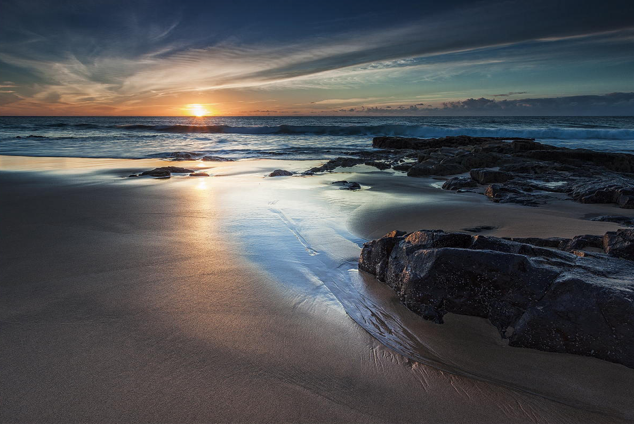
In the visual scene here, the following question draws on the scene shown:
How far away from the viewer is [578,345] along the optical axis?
62.6 inches

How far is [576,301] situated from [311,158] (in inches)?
482

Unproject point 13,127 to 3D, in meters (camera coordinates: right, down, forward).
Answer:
(-33.24, -9.26, 35.18)

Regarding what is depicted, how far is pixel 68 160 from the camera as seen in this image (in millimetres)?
11296

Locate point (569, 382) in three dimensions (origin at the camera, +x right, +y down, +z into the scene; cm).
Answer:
(116, 78, 148)

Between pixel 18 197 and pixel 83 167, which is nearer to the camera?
pixel 18 197

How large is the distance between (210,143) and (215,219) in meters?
19.3

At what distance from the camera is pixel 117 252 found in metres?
2.91

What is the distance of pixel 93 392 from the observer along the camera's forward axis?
53.4 inches

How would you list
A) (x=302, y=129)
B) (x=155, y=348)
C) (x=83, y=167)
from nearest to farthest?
(x=155, y=348) < (x=83, y=167) < (x=302, y=129)

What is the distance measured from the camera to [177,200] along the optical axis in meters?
5.23

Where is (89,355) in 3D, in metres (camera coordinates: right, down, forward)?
(-1.11, 0.70, 1.58)

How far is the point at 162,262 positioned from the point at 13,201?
12.6 feet

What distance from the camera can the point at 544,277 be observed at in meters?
1.72

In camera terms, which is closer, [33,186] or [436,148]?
[33,186]

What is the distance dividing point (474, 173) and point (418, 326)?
6.36 meters

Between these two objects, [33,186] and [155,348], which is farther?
[33,186]

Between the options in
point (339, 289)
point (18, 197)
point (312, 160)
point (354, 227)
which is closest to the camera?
point (339, 289)

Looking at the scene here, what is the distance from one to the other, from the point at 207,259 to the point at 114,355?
1324mm

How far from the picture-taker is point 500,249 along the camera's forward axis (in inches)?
81.0

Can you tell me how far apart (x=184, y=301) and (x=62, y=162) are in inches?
460

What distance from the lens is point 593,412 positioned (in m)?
1.35

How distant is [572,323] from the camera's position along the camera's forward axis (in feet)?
5.23
